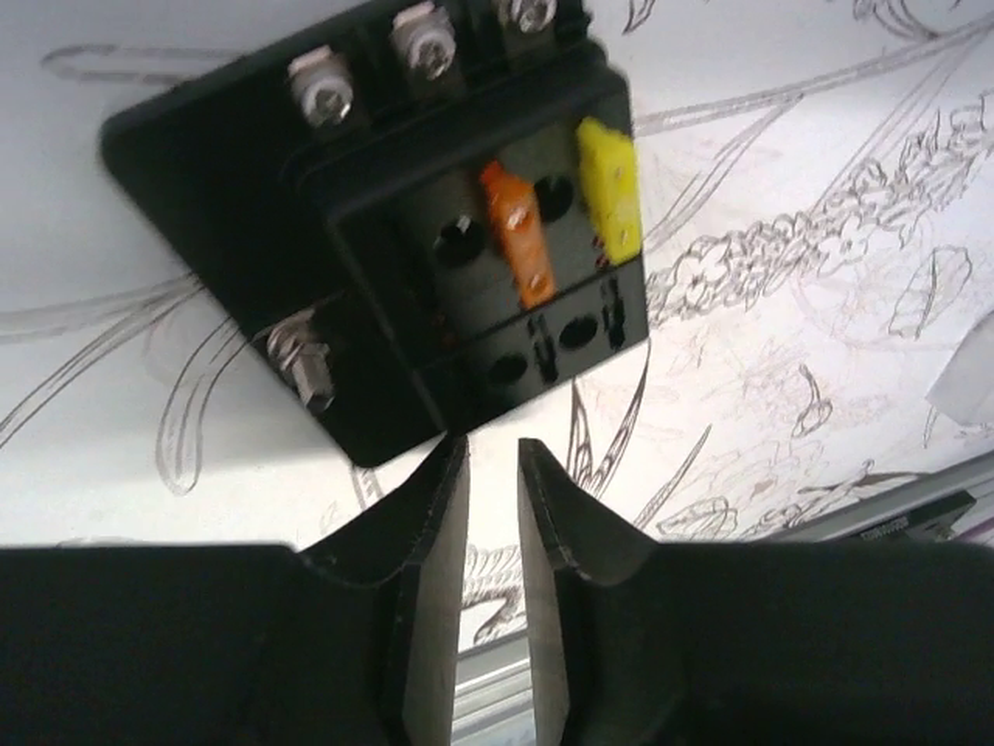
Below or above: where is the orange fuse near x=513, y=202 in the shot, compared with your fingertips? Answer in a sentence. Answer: In the shot, the orange fuse near x=513, y=202 is above the fingertips.
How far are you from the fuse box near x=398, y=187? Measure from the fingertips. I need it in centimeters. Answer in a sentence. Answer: The distance separating the fuse box near x=398, y=187 from the fingertips is 8.2 cm.
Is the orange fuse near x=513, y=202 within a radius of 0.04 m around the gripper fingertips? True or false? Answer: false
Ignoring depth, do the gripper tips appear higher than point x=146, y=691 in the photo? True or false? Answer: True.
